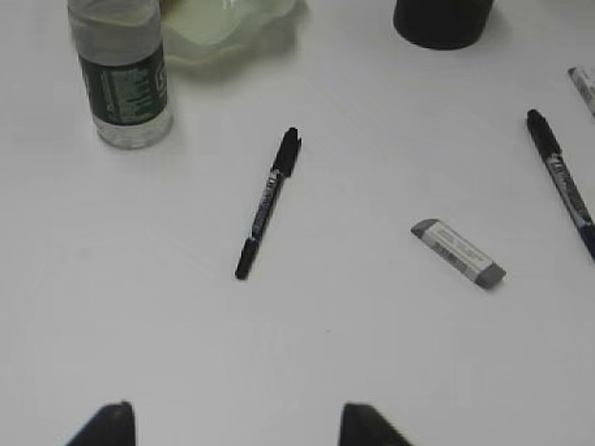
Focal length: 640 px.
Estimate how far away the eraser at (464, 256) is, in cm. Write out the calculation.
True size ≈ 6.3 cm
Endpoints: (421, 222), (498, 283)
Size in the image = √((498 - 421)² + (283 - 222)²) = 98 px
Depth = focal length × true size / size in the image = 640 × 6.3 / 98 = 41.1 cm
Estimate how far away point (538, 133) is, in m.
0.48
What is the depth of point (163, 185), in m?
0.47
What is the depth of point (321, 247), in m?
0.43
